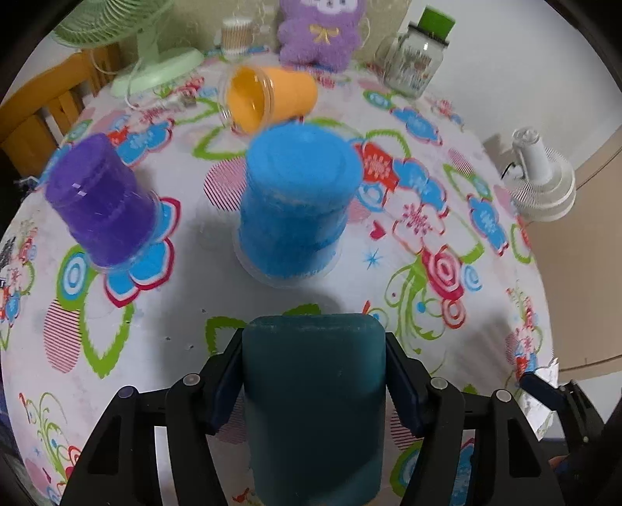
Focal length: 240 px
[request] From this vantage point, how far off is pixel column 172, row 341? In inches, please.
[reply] about 5.1 inches
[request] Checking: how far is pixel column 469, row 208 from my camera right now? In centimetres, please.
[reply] about 23.2 centimetres
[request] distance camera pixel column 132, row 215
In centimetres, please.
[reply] about 11.8 centimetres
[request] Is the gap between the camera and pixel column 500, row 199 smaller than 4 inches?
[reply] no
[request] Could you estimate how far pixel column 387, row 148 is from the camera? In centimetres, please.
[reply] about 23.3 centimetres
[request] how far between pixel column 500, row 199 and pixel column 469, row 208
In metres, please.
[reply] about 0.112 metres
